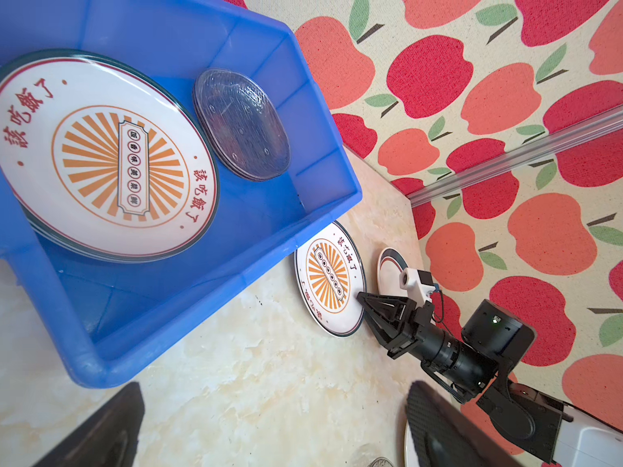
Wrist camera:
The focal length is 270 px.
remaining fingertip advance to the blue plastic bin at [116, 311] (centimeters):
11
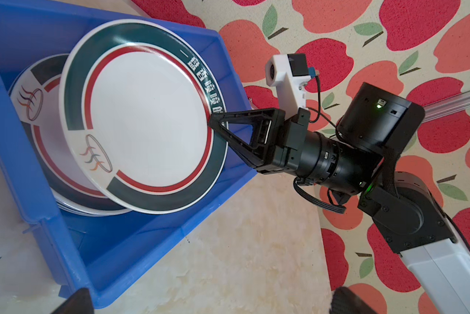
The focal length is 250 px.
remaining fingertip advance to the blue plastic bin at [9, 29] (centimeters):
18
